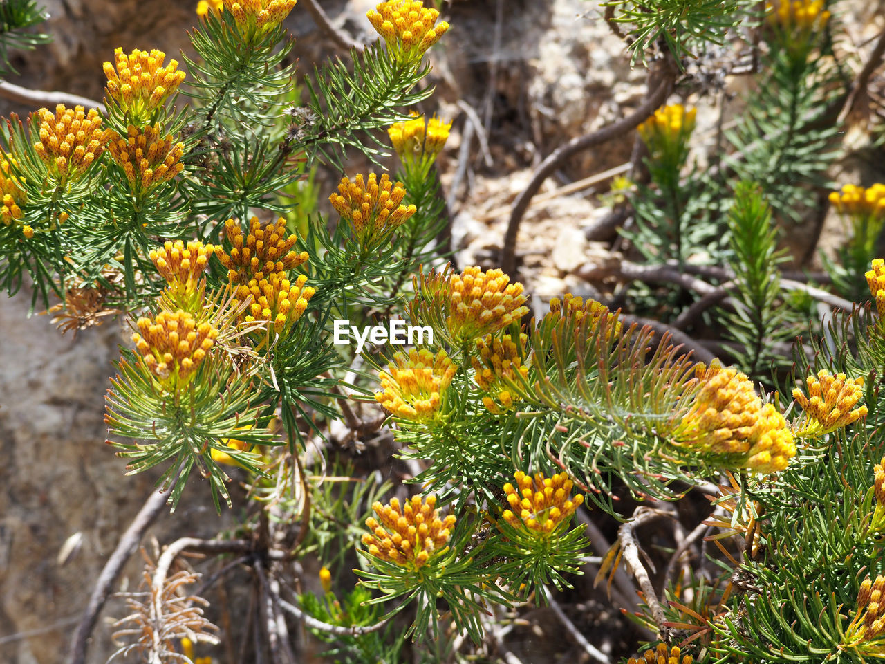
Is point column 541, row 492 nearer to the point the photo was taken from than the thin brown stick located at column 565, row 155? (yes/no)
yes
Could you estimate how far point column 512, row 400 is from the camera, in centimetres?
about 23.5 cm
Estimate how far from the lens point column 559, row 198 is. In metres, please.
about 0.516 m
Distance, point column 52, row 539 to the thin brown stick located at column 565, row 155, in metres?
about 0.289 m
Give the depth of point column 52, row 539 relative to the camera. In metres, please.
about 0.425 m
